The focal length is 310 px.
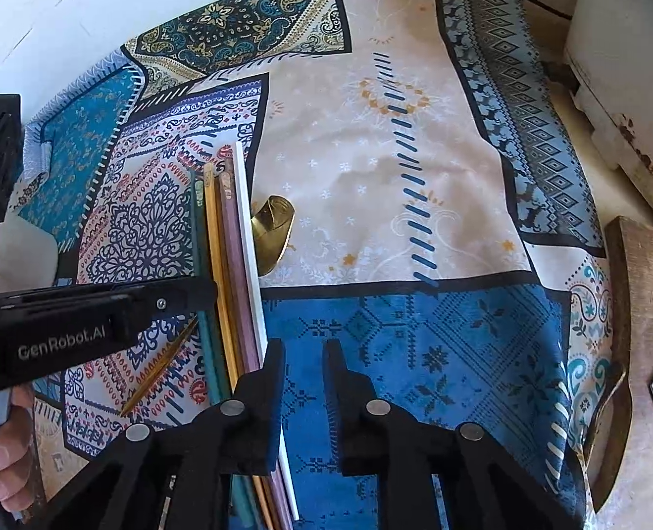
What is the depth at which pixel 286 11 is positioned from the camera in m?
0.220

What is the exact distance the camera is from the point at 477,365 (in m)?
0.139

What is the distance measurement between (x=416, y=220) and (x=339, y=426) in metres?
0.126

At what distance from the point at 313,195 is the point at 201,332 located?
10.4cm

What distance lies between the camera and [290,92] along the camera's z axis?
0.217 metres

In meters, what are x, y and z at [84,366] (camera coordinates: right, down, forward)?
(-0.185, 0.079, 0.172)

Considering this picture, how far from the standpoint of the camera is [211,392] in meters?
0.151

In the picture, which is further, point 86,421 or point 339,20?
point 339,20

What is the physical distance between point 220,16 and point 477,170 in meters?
0.274

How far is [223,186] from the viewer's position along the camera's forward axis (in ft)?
0.572

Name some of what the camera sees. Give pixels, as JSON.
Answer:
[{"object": "white wall", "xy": [61, 7]}]

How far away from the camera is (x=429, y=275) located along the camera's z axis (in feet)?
0.517

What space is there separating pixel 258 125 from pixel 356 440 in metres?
0.215

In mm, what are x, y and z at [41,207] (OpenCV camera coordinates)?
(-347, -77, 248)

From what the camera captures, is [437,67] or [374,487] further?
[437,67]

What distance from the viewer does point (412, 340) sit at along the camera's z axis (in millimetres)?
148

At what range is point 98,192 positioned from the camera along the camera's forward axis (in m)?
0.225

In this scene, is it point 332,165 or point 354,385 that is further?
point 332,165
